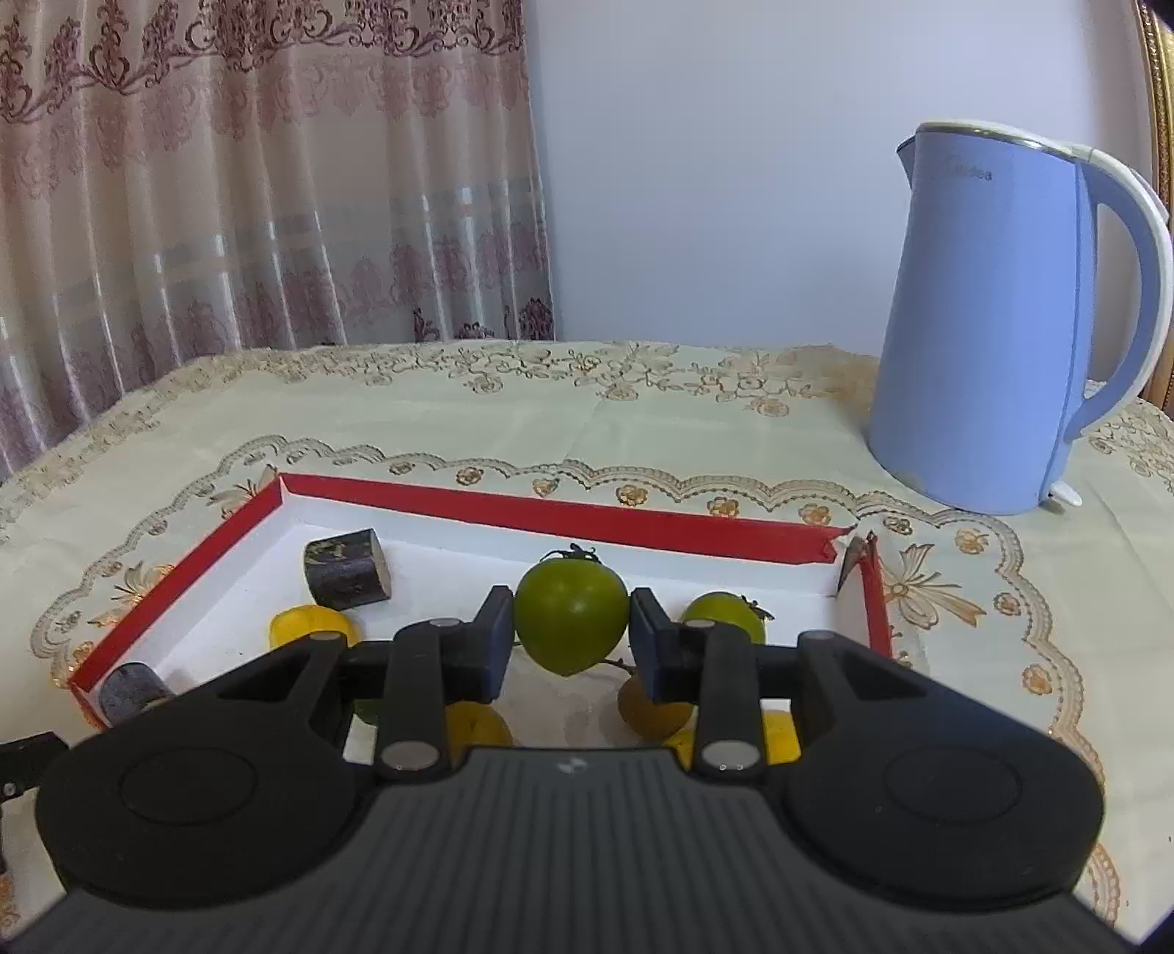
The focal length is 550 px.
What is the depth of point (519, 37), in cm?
99.2
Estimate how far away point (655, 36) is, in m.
0.86
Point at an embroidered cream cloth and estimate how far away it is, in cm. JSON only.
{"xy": [507, 412], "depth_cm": 42.7}
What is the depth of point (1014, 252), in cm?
20.7
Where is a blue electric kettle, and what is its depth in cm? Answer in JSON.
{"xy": [980, 405], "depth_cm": 25.2}
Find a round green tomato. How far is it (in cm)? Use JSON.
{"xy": [569, 601], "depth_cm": 13.3}
